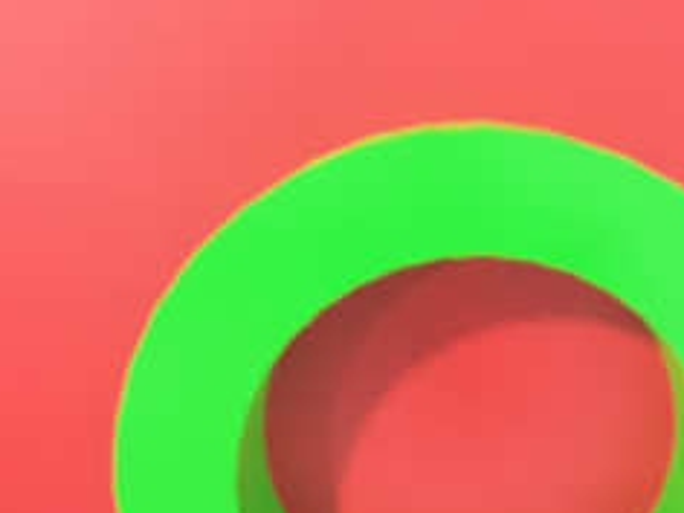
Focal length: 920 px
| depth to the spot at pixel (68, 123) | 16.3 cm |
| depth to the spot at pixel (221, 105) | 16.0 cm |
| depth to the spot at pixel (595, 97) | 15.3 cm |
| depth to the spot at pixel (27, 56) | 16.2 cm |
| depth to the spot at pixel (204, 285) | 14.1 cm |
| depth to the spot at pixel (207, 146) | 16.1 cm |
